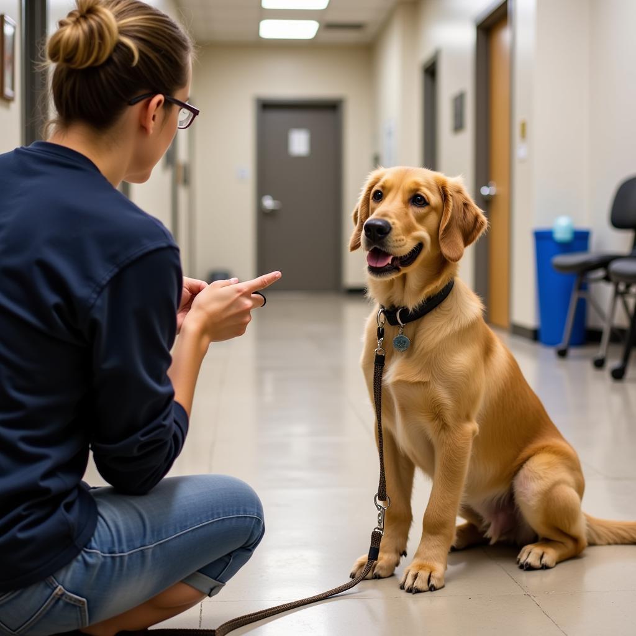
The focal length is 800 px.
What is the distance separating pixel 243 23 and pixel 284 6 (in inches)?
39.8

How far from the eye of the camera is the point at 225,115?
11.6m

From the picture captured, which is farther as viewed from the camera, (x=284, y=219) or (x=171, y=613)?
(x=284, y=219)

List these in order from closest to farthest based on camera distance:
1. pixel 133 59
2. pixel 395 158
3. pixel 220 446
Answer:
pixel 133 59, pixel 220 446, pixel 395 158

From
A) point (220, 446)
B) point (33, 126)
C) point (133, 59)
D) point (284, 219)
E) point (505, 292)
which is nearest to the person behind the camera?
point (133, 59)

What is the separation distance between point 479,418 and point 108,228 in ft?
3.62

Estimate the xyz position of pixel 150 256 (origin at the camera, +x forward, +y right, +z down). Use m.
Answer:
(1.08, -0.23, -0.08)

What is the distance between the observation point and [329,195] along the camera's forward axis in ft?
39.7

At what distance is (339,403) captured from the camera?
13.3 feet

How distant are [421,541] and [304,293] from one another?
10.5 m

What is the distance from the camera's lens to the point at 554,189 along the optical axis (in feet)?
20.5

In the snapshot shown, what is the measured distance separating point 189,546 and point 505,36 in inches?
263

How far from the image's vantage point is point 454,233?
1.90m

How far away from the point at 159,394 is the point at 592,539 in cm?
139

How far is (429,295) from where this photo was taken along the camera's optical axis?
1.86 meters

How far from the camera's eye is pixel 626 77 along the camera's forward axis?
18.5 ft

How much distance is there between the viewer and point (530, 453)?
6.32 feet

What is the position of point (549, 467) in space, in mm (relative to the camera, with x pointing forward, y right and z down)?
(1865, 544, 350)

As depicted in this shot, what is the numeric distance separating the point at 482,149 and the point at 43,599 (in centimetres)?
712

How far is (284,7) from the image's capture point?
962 centimetres

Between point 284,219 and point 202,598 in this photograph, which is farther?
point 284,219

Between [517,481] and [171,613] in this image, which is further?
[517,481]

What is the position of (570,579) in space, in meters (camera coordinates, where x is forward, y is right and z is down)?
(1.81, 0.58, 0.60)
